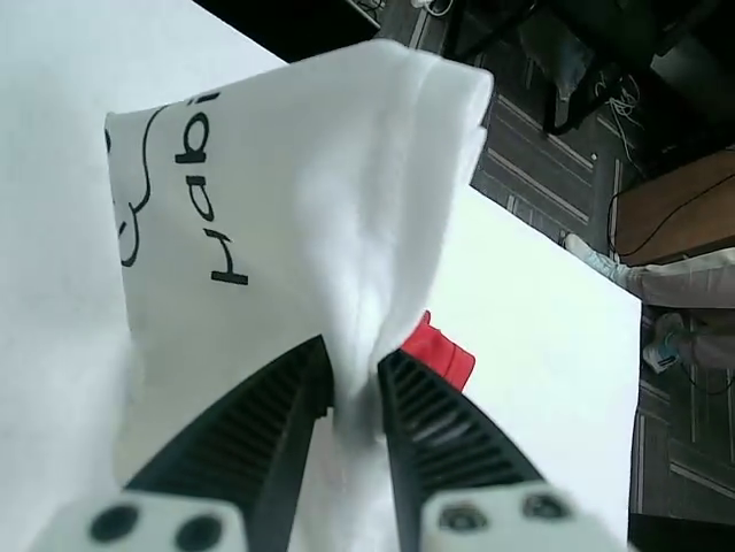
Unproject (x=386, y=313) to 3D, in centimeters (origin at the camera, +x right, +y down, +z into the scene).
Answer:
(0.2, 1.0, 13.6)

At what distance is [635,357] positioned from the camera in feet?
1.842

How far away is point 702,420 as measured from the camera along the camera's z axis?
6.600 ft

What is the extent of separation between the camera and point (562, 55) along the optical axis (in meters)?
2.088

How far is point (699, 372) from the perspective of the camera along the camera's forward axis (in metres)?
2.089

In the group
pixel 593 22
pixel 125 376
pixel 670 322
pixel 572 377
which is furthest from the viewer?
pixel 670 322

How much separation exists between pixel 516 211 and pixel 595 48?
0.528m

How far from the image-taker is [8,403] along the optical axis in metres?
0.278

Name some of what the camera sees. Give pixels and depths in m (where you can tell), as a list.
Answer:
- white shirt [309, 196]
- hanging cloth [436, 350]: 0.349 m

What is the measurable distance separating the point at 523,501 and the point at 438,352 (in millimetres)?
272

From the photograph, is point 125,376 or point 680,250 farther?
point 680,250

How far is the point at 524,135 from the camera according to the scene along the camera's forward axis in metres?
1.865

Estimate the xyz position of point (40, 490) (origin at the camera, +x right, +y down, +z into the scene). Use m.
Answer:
(-0.180, 0.114, 0.275)

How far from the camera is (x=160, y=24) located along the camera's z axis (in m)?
0.383

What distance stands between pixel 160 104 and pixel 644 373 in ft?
6.436

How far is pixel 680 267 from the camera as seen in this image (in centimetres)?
162.9

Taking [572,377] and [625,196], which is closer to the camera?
[572,377]

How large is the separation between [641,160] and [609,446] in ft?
6.763
